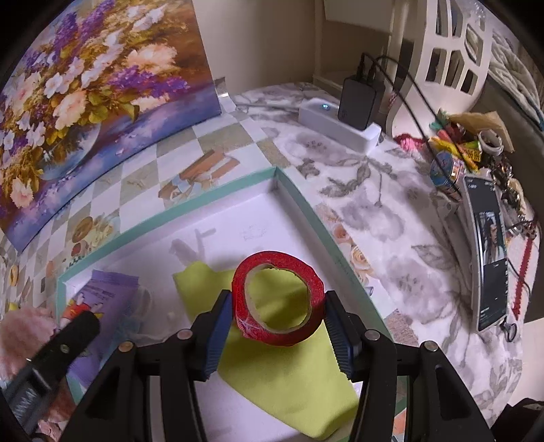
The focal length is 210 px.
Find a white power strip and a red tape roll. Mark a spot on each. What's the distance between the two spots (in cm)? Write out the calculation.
White power strip: pixel (318, 114), depth ≈ 24.3 cm
Red tape roll: pixel (254, 329), depth ≈ 10.4 cm
Difference in the image plane ≈ 22.9 cm
Depth difference = 24.3 - 10.4 = 13.9 cm
Straight-line distance = sqrt(difference in the image plane^2 + depth difference^2) = sqrt(22.9^2 + 13.9^2) = 26.8 cm
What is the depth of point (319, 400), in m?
0.116
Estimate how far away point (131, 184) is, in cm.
23.5
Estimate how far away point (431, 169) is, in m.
0.227
